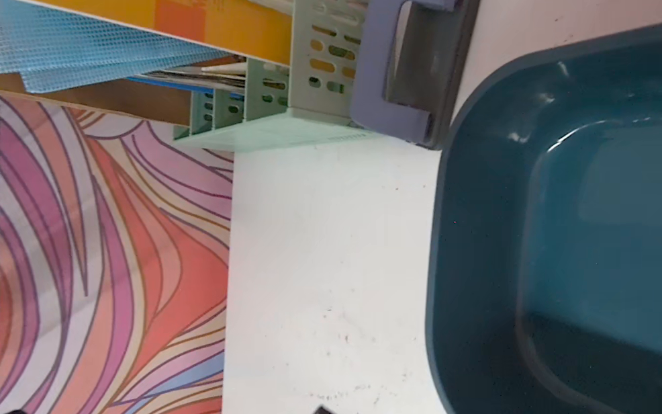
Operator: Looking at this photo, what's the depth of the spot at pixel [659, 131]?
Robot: 19.7 cm.
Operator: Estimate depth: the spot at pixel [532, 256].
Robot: 25.1 cm.
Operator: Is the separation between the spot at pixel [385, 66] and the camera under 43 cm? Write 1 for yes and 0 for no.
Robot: 1
